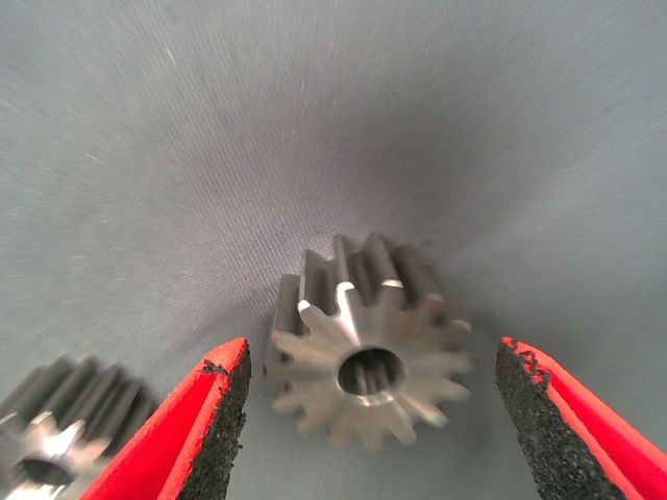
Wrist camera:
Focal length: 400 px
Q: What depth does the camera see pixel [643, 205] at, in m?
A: 0.117 m.
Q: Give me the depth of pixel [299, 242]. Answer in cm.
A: 11.0 cm.
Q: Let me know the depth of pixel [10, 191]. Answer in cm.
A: 10.0 cm.
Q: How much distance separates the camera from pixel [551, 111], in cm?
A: 10.5 cm.
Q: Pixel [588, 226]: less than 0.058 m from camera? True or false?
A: False.
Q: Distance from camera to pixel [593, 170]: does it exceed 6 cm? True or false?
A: True.
